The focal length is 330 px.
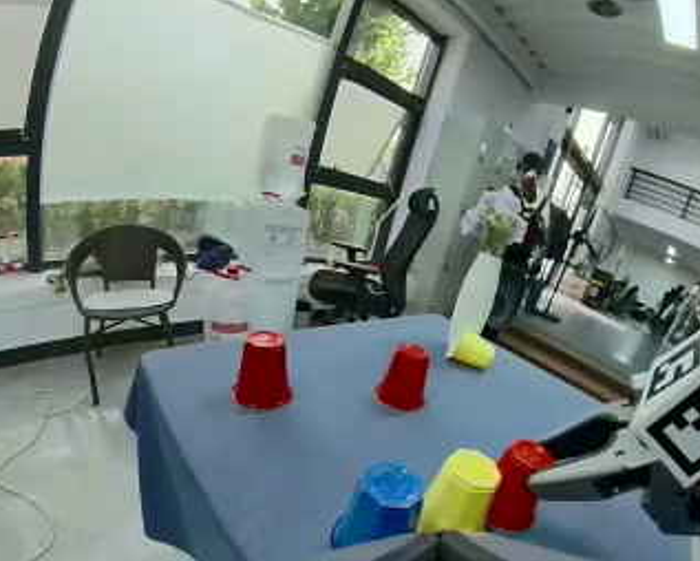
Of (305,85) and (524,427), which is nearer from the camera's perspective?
(524,427)

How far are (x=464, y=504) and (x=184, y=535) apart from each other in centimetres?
43.9

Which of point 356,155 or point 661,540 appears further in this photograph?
point 356,155

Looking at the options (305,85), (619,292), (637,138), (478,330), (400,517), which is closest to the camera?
(400,517)

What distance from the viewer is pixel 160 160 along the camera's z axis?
2016 mm

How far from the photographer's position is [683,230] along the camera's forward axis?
14.836 feet

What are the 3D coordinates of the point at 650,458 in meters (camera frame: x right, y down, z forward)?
(0.201, 0.111, 0.143)

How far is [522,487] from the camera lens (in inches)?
9.37

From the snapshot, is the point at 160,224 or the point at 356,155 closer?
the point at 160,224

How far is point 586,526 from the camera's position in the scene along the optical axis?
9.35 inches

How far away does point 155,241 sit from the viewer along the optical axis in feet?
5.500

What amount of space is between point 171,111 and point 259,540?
234.9cm

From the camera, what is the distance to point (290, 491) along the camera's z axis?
27.1 cm

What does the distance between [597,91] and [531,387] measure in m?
3.795

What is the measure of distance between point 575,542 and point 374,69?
312.7 centimetres

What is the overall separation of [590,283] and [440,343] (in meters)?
5.962

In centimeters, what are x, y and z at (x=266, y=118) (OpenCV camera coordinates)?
(-48.0, -90.4, 189.6)

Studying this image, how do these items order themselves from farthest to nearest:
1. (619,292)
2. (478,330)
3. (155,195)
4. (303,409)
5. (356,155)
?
(619,292) > (356,155) > (155,195) > (478,330) > (303,409)

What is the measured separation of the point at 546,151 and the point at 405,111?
228.0 centimetres

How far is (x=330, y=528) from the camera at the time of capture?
23.5 centimetres

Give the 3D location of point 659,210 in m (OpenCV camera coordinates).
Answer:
(5.836, -1.804, 4.951)

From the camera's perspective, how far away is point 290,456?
0.316 meters

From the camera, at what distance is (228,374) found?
447 millimetres
